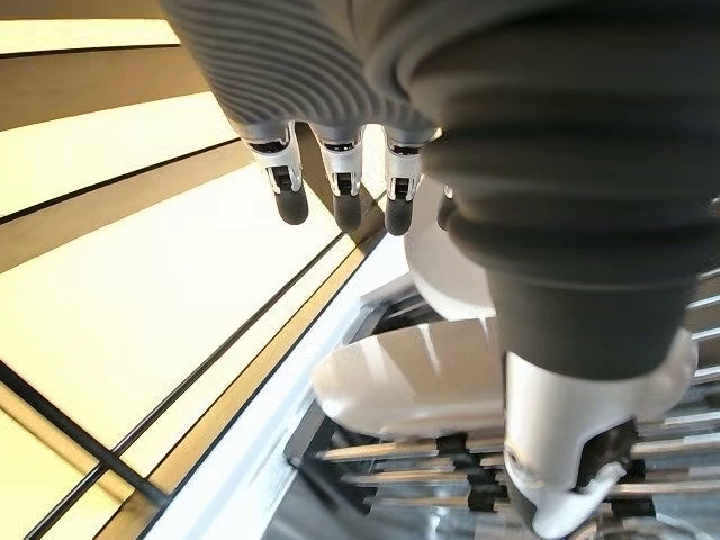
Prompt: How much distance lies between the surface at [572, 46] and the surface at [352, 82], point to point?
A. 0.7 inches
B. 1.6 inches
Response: B

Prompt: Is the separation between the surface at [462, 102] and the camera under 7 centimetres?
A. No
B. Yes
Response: B

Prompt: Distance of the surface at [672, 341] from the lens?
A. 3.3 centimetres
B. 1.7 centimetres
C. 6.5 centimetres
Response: C

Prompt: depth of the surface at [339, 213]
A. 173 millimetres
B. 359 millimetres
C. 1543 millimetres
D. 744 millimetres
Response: A

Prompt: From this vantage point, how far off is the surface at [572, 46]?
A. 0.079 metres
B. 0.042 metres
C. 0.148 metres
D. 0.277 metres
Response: B

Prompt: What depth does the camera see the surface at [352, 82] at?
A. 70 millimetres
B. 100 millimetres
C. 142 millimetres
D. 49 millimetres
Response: A

